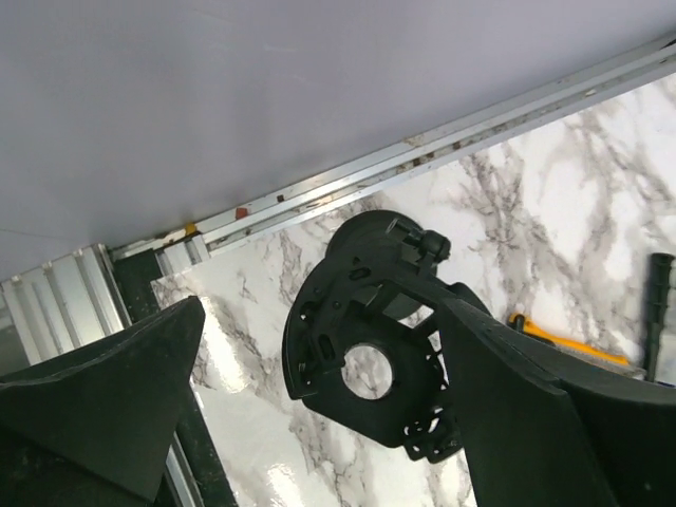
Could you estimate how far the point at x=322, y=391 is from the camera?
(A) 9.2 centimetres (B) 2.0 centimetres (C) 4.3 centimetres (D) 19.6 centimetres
D
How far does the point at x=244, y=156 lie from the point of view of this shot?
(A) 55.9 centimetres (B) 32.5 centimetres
B
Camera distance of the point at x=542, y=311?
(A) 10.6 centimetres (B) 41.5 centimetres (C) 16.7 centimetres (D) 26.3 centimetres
B
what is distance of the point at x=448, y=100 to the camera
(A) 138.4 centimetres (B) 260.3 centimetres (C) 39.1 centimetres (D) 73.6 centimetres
C
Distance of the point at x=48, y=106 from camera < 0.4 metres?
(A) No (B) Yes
B
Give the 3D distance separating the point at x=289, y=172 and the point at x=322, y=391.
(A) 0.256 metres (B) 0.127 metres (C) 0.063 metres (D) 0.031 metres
A
